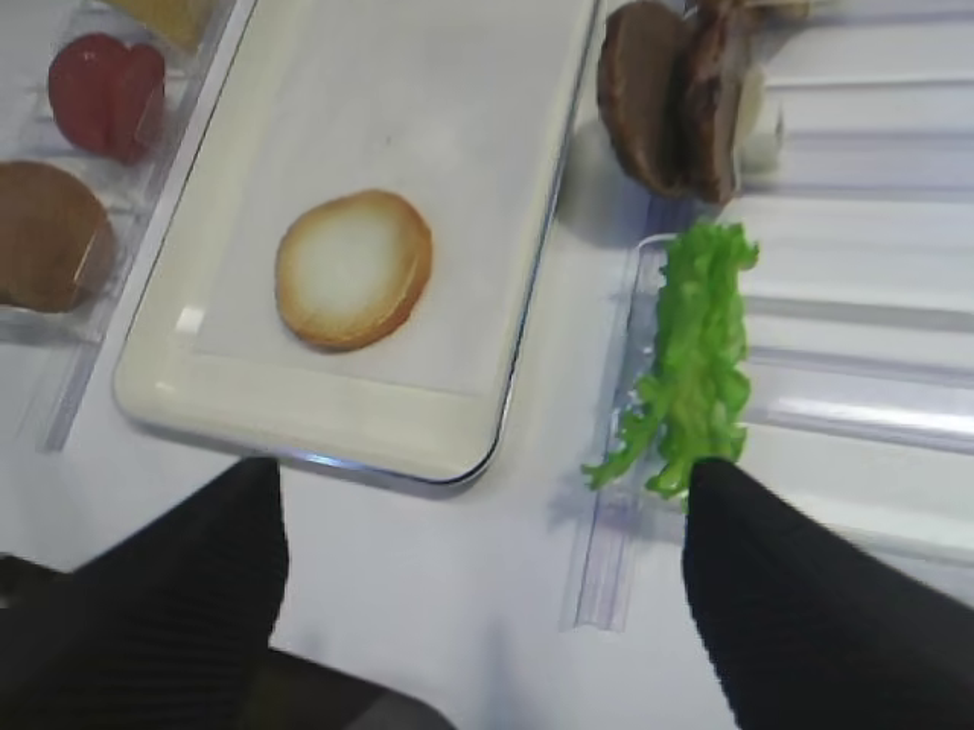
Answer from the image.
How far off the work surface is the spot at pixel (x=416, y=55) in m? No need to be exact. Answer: 0.00
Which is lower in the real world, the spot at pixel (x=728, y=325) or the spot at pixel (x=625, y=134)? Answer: spot at pixel (x=625, y=134)
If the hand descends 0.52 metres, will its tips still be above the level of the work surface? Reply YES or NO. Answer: NO.
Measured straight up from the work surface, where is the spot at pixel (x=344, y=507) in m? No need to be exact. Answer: 0.00
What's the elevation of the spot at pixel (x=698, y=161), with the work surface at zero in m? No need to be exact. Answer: 0.06
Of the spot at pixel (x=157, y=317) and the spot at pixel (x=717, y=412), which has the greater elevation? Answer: spot at pixel (x=717, y=412)
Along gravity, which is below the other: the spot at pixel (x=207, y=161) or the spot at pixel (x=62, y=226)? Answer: spot at pixel (x=207, y=161)
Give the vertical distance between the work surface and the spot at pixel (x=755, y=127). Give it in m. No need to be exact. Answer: 0.04
